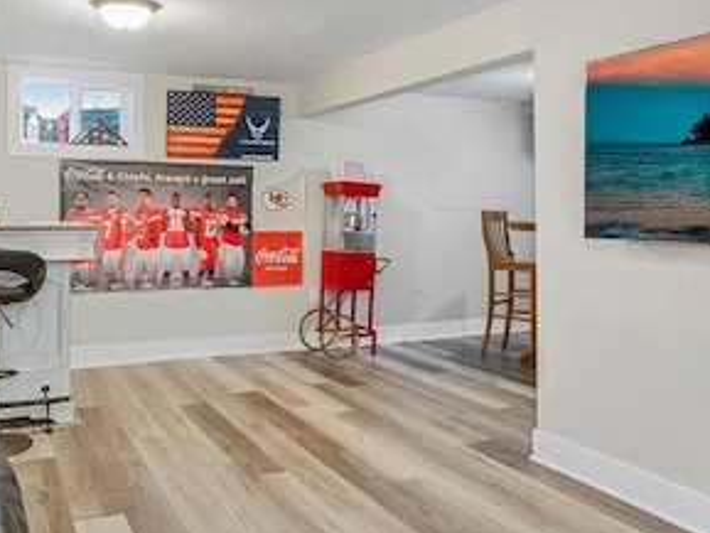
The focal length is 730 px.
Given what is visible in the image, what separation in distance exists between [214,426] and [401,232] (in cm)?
309

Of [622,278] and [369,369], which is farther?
[369,369]

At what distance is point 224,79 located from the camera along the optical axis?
5805 mm

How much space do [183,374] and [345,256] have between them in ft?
5.27

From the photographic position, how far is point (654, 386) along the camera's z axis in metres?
3.13

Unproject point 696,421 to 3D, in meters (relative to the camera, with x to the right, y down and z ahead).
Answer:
(1.28, 0.57, 2.98)

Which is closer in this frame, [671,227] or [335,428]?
[671,227]

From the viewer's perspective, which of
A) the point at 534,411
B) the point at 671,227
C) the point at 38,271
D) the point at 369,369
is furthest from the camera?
the point at 369,369

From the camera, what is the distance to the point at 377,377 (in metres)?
5.37

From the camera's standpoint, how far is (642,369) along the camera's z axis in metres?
3.18

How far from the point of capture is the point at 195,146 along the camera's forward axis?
18.8 ft

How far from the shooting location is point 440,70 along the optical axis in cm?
423

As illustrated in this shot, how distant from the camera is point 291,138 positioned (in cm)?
613

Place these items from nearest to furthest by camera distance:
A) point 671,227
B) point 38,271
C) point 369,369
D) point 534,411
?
point 671,227 < point 38,271 < point 534,411 < point 369,369

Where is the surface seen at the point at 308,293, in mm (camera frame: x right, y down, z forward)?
(-429, 217, 6352)

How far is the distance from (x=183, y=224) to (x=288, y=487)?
3.05 metres

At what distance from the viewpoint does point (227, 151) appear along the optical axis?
230 inches

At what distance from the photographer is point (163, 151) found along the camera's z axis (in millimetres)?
5631

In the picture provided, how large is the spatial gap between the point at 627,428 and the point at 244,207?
3.63 meters

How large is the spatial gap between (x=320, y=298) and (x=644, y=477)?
3.54m

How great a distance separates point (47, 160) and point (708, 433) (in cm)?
453

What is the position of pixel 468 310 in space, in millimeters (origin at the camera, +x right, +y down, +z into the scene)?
(1041, 394, 7110)
